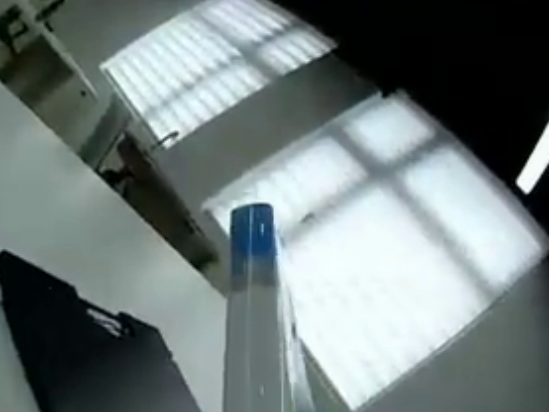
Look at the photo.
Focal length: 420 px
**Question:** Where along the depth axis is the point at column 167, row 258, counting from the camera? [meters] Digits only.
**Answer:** 1.157

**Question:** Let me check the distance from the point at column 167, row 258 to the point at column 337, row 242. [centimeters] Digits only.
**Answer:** 165.0

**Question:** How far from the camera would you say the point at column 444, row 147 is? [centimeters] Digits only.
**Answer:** 285.0

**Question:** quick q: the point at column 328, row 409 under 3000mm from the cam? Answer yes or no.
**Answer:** yes

